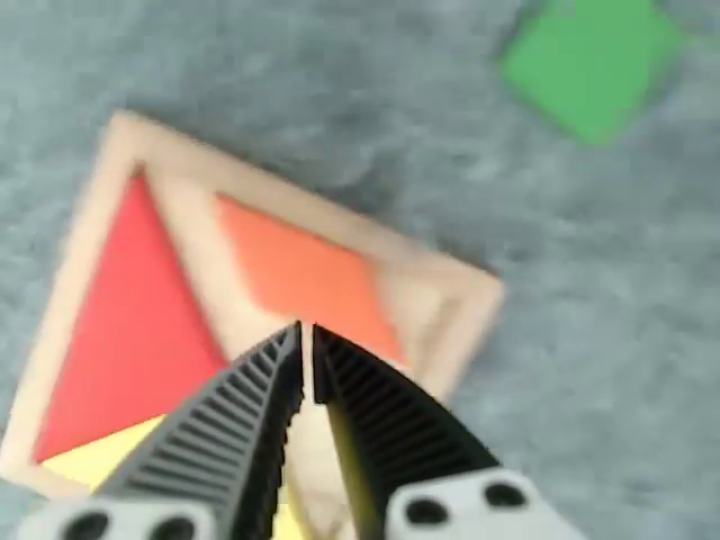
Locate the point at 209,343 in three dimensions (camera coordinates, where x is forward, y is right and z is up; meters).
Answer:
(0.144, -0.039, -0.022)

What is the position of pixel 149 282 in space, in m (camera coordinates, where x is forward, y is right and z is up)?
(0.140, -0.054, -0.005)

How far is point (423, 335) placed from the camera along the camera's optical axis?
140 mm

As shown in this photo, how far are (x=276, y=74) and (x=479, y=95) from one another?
1.95 inches

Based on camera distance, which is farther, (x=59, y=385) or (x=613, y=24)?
(x=59, y=385)

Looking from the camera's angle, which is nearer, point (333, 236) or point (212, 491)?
point (212, 491)

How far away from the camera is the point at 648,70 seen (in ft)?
0.394

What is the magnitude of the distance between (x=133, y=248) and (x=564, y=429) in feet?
0.436

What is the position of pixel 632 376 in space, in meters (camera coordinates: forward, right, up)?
(0.147, 0.081, -0.032)

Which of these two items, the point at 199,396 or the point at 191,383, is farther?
the point at 191,383

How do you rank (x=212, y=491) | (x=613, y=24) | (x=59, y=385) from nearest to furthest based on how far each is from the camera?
(x=212, y=491) < (x=613, y=24) < (x=59, y=385)

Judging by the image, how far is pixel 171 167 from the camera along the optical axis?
0.133 m

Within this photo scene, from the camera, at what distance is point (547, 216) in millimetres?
133

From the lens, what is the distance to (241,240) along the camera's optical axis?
0.451 ft

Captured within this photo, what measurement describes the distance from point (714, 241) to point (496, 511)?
10.7 cm

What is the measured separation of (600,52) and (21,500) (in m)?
0.213

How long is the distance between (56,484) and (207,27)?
14.3cm

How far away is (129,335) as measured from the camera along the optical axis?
0.471 feet

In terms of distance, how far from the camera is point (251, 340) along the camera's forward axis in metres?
0.145

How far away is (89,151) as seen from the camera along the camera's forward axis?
5.46 inches

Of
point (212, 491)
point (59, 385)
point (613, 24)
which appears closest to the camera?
point (212, 491)

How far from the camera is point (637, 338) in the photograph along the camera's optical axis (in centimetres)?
14.3

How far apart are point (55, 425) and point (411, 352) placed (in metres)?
0.108
